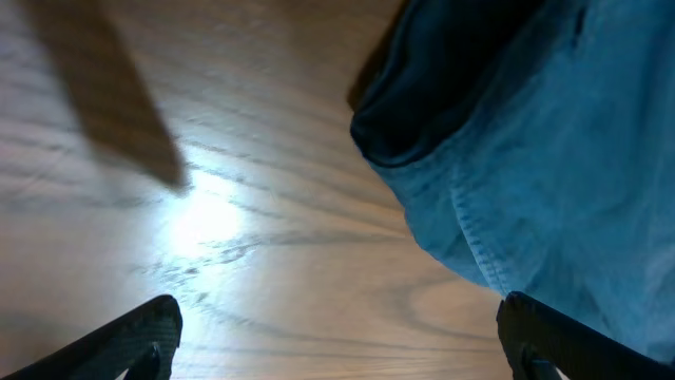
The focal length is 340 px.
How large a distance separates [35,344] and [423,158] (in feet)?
0.53

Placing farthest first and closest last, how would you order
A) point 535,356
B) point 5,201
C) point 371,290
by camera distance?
point 371,290 > point 5,201 > point 535,356

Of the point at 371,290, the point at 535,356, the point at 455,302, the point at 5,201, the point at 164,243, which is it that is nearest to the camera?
the point at 535,356

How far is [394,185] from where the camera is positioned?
0.14m

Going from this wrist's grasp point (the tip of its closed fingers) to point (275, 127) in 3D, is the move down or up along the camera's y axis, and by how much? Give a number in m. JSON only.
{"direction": "up", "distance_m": 0.054}

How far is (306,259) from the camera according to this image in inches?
5.85

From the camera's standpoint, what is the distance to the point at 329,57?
105 millimetres

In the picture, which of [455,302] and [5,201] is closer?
[5,201]

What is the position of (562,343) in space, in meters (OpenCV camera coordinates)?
(0.045, 0.031, 0.069)

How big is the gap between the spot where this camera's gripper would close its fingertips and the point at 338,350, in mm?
117

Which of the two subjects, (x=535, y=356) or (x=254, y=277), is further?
(x=254, y=277)

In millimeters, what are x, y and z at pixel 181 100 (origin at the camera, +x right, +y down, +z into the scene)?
(-46, -26, 98)

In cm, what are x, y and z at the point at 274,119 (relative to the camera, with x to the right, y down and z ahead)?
(-2.1, -2.3, 11.1)

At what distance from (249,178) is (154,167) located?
2.9 cm

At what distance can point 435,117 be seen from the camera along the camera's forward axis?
0.13 meters

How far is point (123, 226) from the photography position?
113mm

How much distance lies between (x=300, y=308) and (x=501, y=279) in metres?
0.11

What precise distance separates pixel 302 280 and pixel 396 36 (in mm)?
107

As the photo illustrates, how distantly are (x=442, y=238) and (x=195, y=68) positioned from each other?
0.408 feet

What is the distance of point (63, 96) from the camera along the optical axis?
3.49 inches

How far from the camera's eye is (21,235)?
104 mm

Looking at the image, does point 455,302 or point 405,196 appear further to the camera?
point 455,302

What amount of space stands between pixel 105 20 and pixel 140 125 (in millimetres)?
27

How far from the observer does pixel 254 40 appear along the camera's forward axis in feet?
0.32

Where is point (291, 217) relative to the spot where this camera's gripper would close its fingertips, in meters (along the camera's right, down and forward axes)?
(-0.018, -0.023, 0.039)

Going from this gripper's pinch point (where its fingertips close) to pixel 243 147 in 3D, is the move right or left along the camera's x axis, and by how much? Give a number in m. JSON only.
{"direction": "left", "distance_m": 0.031}

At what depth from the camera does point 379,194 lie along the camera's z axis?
14.2cm
